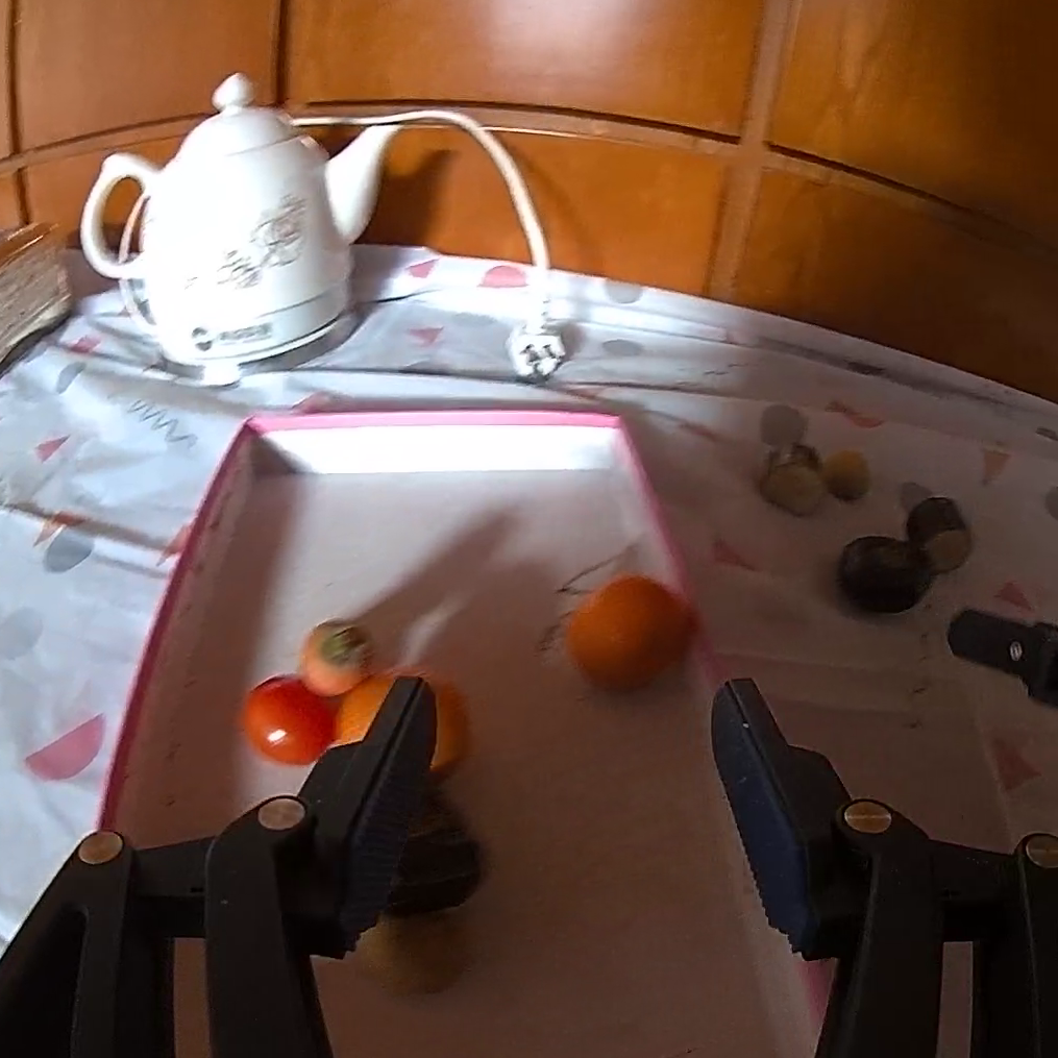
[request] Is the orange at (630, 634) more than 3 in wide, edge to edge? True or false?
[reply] False.
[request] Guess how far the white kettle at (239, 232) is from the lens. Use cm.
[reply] 31.8 cm.
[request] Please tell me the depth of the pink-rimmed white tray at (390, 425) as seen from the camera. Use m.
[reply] 0.294 m.
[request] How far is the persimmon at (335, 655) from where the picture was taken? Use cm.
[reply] 16.9 cm.
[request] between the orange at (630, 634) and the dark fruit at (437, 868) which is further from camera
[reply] The orange.
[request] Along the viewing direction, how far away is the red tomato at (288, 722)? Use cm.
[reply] 16.8 cm.
